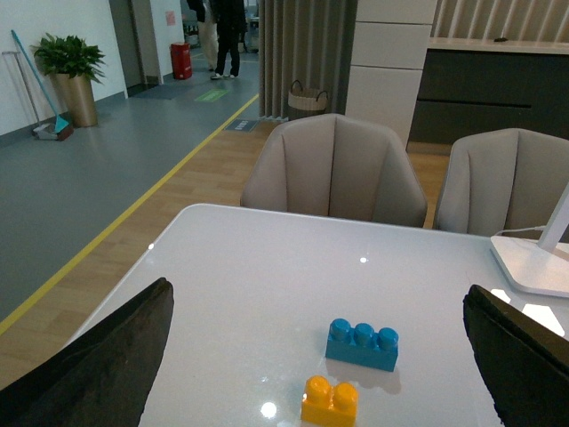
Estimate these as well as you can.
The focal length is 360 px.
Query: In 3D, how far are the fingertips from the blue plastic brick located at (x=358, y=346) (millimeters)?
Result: roughly 403 mm
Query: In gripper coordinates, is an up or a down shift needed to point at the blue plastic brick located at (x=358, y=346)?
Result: It's down in the gripper's frame.
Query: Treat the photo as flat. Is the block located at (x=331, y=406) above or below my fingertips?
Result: In the photo, the block located at (x=331, y=406) is below the fingertips.
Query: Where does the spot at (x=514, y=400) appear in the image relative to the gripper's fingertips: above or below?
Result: In the image, the spot at (x=514, y=400) is below the gripper's fingertips.
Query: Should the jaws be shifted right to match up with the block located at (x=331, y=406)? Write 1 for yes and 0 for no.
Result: 1
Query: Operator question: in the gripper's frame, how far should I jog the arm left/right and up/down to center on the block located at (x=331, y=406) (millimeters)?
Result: Move 44 mm to the right and 307 mm down.
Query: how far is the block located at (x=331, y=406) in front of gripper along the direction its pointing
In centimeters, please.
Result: The block located at (x=331, y=406) is 15.7 cm ahead.
